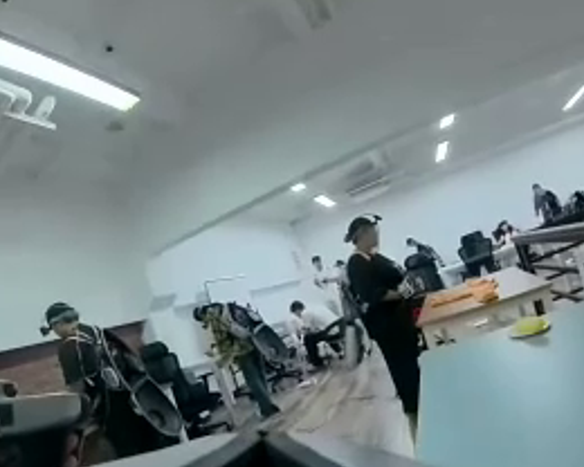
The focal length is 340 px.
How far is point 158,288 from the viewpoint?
11.226ft

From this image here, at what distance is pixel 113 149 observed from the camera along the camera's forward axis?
3257 millimetres

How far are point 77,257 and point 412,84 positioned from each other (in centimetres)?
331.5

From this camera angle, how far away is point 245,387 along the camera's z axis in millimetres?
4139

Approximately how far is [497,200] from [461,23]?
4.541m

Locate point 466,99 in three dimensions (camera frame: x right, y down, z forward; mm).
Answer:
(1389, -1075, 2493)

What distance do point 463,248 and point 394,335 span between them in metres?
3.100

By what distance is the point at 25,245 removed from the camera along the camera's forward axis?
2399 mm

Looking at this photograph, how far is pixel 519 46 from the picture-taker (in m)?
2.343

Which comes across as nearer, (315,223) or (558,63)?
(558,63)

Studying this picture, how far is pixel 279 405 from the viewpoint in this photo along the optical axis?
11.172ft

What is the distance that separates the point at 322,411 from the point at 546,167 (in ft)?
20.742

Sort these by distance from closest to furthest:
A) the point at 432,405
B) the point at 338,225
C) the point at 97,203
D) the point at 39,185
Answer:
the point at 432,405, the point at 39,185, the point at 97,203, the point at 338,225

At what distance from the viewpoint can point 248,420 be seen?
3136mm

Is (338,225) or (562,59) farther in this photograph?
(338,225)

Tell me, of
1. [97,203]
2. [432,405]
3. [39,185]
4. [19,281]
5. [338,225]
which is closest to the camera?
[432,405]

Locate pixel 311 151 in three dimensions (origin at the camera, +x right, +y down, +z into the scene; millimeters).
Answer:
(166, -705, 2889)

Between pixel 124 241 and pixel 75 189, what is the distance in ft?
2.451

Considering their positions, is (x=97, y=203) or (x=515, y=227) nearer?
(x=97, y=203)

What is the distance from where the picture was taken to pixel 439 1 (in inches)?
99.33

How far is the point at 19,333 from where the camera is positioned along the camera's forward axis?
2.064 metres

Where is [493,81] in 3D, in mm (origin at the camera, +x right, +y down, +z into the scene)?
(1613, -1228, 2426)

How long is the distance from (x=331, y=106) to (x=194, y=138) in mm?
1398
